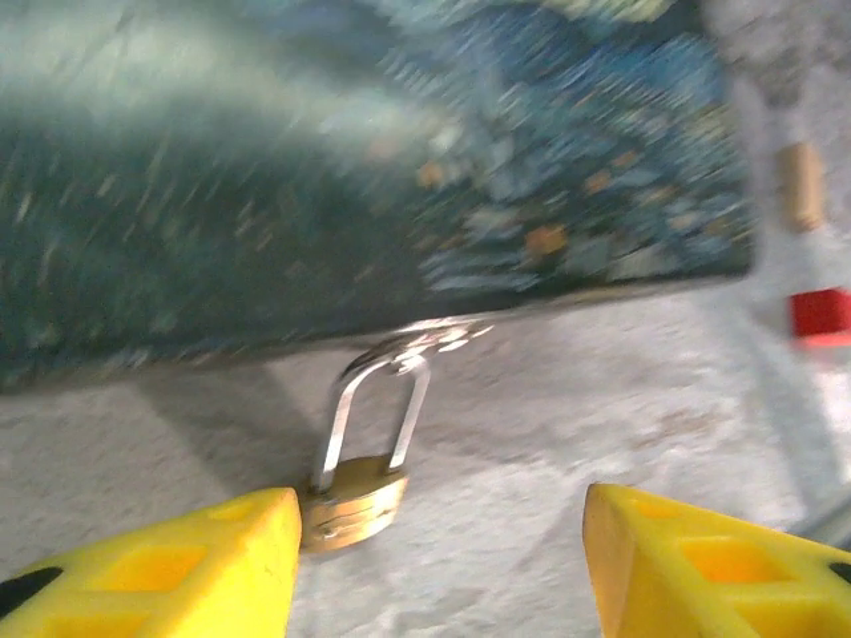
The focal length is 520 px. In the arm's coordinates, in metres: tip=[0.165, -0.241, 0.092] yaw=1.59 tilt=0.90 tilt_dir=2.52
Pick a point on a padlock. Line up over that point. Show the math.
Padlock: at (357, 495)
Spot straight below the gripper: (275, 481)
Error right in the picture ≈ 0.015 m
Error up in the picture ≈ -0.003 m
Picture right, in the arm's axes = (cos(yaw), sin(yaw)) = (cos(1.59), sin(1.59)) = (-0.019, 1.000)
Picture up, in the arm's axes = (-sin(yaw), cos(yaw)) = (-1.000, -0.019)
Move = error right × picture right + error up × picture up = 0.015 × (-0.019, 1.000) + (-0.003) × (-1.000, -0.019) = (0.003, 0.015) m
New position = tip + move = (0.165, -0.241) + (0.003, 0.015) = (0.168, -0.226) m
Length of the move = √(0.003² + 0.015²) = 0.015 m
Lined up before the move (within 0.02 m)? 0.015 < 0.02, so yes
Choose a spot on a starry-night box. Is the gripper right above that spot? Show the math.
Starry-night box: at (399, 173)
Spot straight below the gripper: (275, 481)
Error right in the picture ≈ -0.014 m (measured in the arm's xy plane; from this camera angle, the point appears right of the landing spot)
Error up in the picture ≈ 0.057 m
Picture right, in the arm's axes = (cos(yaw), sin(yaw)) = (cos(1.59), sin(1.59)) = (-0.019, 1.000)
Picture up, in the arm's axes = (-sin(yaw), cos(yaw)) = (-1.000, -0.019)
Move = error right × picture right + error up × picture up = -0.014 × (-0.019, 1.000) + 0.057 × (-1.000, -0.019) = (-0.057, -0.015) m
New position = tip + move = (0.165, -0.241) + (-0.057, -0.015) = (0.108, -0.256) m
Length of the move = √((-0.057)² + (-0.015)²) = 0.059 m
Lined up (within 0.02 m)? 0.059 ≥ 0.02, so no
